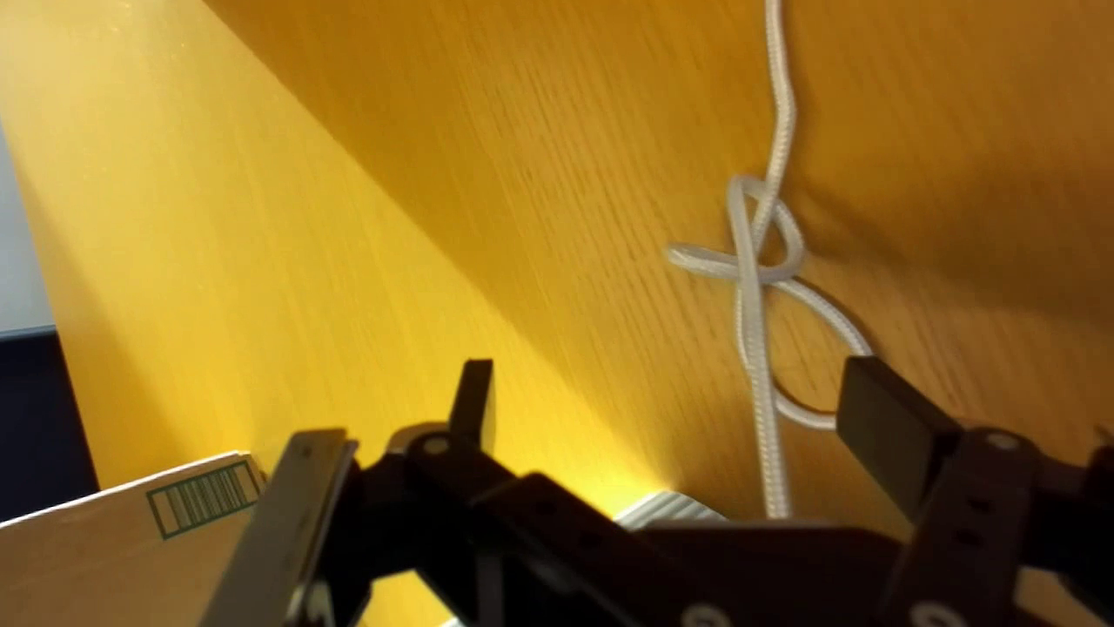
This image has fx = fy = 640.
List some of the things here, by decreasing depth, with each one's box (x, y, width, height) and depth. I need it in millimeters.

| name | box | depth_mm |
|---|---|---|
| brown cardboard box | [0, 452, 262, 175] | 460 |
| white rope | [668, 0, 203, 518] | 262 |

